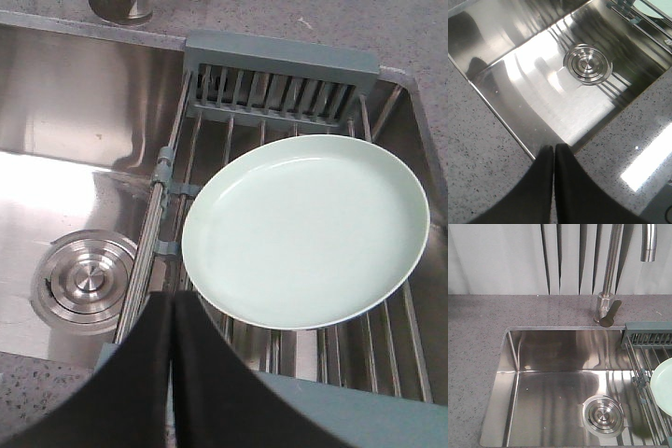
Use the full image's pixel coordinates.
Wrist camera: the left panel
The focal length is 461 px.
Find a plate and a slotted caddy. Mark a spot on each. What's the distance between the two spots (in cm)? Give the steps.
Plate: at (306, 234), depth ≈ 37.3 cm
Slotted caddy: at (278, 52), depth ≈ 46.9 cm
Difference in the image plane ≈ 18.0 cm
Depth difference = 46.9 − 37.3 = 9.6 cm
Distance = √(difference in the image plane² + depth difference²) = √(18.0² + 9.6²) = 20.4 cm
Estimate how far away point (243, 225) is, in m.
0.40
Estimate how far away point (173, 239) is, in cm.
39.7
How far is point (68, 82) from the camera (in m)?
0.54
